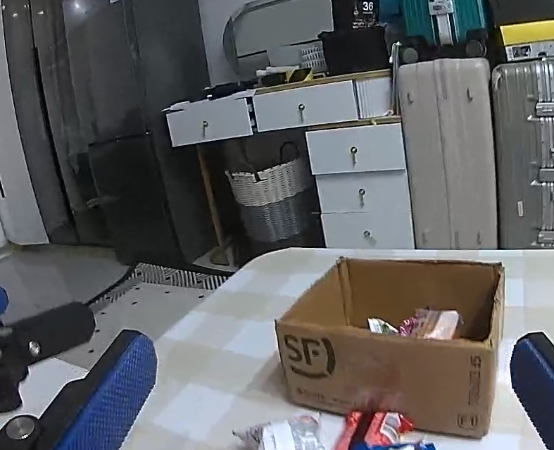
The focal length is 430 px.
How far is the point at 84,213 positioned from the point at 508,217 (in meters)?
2.514

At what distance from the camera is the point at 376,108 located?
63.30 inches

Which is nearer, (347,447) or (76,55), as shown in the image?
(347,447)

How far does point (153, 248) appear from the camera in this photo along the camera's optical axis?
2426 mm

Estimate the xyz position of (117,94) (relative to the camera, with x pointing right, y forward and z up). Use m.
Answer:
(-0.877, 2.148, 0.688)

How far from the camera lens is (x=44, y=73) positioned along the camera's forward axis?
8.076 feet

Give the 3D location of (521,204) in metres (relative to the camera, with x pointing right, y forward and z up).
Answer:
(0.935, 1.474, 0.077)

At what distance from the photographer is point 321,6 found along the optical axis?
1958 millimetres

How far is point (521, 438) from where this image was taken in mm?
340

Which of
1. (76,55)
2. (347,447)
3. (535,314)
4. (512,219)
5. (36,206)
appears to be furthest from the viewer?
(36,206)

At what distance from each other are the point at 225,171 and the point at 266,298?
1441mm

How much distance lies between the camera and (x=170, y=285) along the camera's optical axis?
7.081 ft

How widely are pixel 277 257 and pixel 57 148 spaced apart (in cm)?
237.7

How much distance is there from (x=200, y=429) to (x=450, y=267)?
36.0 centimetres

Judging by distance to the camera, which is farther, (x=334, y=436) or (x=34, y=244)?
(x=34, y=244)

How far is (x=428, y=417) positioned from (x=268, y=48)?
7.024 feet

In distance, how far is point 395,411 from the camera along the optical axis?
0.391 m

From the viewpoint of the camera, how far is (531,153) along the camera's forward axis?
1386mm

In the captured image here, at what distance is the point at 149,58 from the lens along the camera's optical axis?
2.077 meters

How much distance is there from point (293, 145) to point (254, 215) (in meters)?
0.379

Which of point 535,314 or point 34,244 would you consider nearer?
point 535,314

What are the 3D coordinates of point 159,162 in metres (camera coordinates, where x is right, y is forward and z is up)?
(-0.614, 2.170, 0.319)

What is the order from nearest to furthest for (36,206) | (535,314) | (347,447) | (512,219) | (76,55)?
(347,447) < (535,314) < (512,219) < (76,55) < (36,206)
